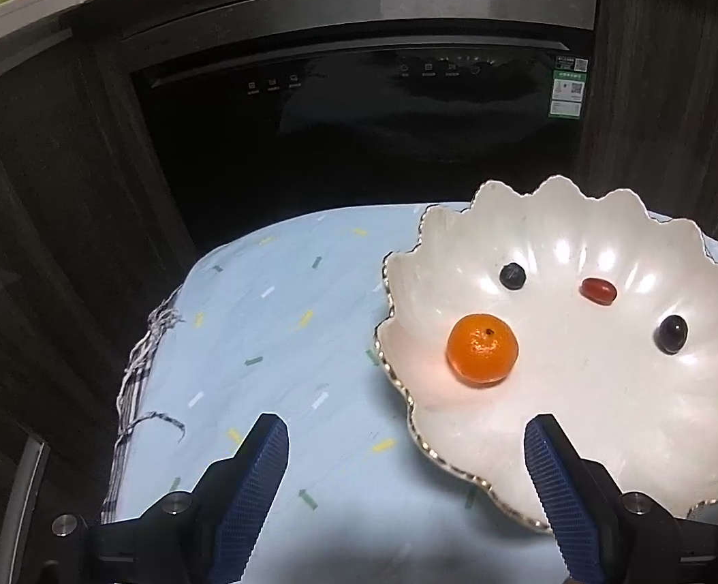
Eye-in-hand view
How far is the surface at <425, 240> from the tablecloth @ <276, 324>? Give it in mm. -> The tablecloth @ <276, 324> lies at a distance from the surface at <425, 240> of about 133 millimetres.
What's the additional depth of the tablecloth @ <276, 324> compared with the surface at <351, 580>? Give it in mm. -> Taking the surface at <351, 580> as the reference, the tablecloth @ <276, 324> is farther away by 137 millimetres.
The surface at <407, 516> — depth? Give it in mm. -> The surface at <407, 516> is at a depth of 217 millimetres.
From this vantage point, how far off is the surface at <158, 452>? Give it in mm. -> Relative to the camera, the surface at <158, 452> sits at a depth of 258 millimetres.
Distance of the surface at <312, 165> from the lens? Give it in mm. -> The camera sees the surface at <312, 165> at a depth of 548 millimetres.
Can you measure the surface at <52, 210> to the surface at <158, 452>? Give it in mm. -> A straight line from the surface at <52, 210> to the surface at <158, 452> would be 324 millimetres long.
